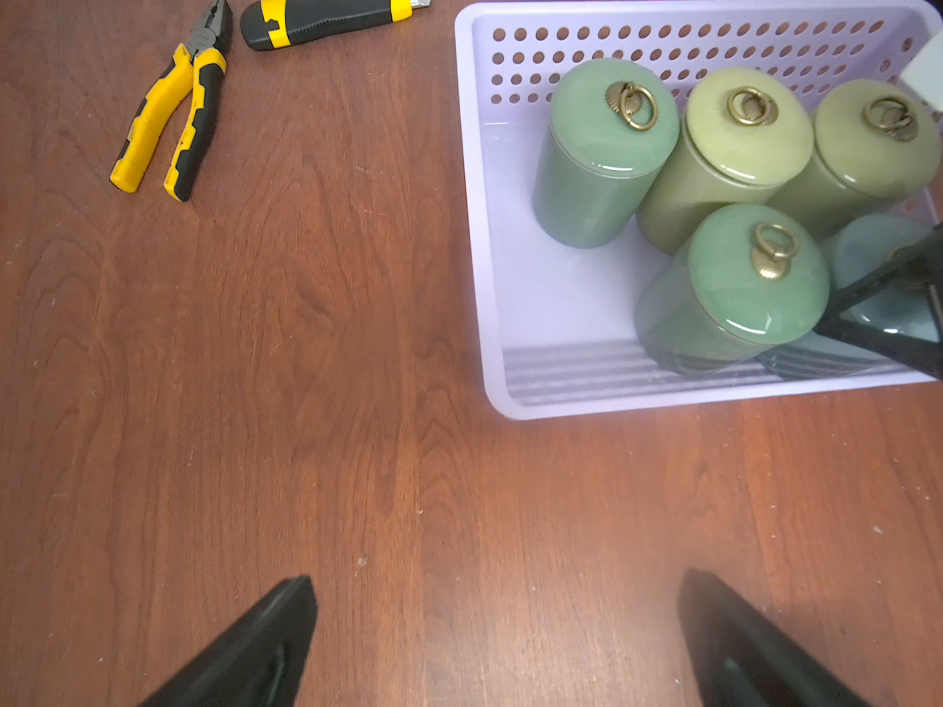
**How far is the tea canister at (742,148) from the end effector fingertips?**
Around 26.0 centimeters to the tea canister at (742,148).

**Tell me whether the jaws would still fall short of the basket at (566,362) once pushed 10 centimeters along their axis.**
Yes.

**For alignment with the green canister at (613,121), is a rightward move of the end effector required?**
Yes.

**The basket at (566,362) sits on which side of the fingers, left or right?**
Easy: right.

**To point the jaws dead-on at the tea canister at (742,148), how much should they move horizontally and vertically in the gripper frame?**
Shift 14.2 centimeters right and 8.8 centimeters up.

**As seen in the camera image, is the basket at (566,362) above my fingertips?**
Yes.

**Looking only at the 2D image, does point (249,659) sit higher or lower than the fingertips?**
Point (249,659) is lower in the 2D image.

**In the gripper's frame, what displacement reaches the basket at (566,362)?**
Move 4.8 centimeters right, 4.2 centimeters down and 19.6 centimeters forward.

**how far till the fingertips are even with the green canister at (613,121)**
I'd say 20.3 centimeters.

